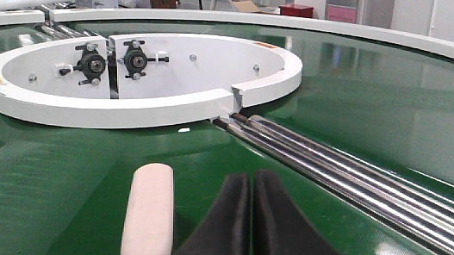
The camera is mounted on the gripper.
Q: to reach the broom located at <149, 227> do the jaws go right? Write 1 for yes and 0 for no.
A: 0
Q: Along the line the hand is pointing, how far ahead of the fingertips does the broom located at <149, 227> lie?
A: 164 mm
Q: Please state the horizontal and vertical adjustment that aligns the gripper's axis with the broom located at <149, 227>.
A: left: 74 mm, then down: 137 mm
